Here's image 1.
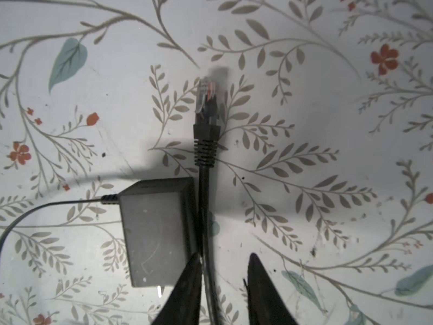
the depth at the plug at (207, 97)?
9.8 cm
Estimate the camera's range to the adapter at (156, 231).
9.5 cm
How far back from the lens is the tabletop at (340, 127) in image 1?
10.4 cm
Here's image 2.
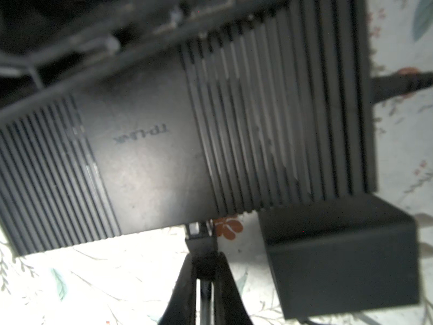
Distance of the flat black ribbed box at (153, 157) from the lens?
6.1 cm
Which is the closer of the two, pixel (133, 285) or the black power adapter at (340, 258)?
the black power adapter at (340, 258)
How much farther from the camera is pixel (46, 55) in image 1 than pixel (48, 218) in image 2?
4.0 cm
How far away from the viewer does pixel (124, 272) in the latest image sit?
10.6 cm
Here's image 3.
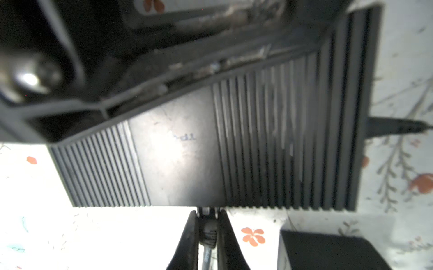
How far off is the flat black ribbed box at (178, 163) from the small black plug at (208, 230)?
4.3 cm
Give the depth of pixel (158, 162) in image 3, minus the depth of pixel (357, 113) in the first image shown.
-3.8 cm
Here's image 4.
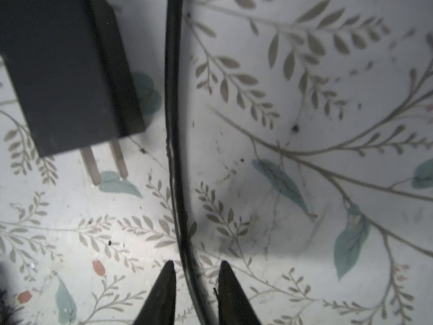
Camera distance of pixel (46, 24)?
5.5 cm
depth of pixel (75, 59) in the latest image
5.8 cm
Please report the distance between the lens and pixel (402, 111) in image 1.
10.1 cm
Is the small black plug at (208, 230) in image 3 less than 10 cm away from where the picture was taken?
yes
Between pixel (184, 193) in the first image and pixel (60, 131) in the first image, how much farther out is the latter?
2.1 cm
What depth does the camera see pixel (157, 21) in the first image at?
10.1 cm
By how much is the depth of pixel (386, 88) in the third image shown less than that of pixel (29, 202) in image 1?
5.6 cm
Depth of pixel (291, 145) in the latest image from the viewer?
9.5 cm
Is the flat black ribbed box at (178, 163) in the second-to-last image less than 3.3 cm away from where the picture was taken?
no
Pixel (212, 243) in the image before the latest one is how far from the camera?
8.2 cm
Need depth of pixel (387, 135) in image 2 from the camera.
8.1 cm
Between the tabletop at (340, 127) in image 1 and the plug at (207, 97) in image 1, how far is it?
8.0 cm
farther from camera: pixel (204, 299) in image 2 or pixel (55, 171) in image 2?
pixel (204, 299) in image 2
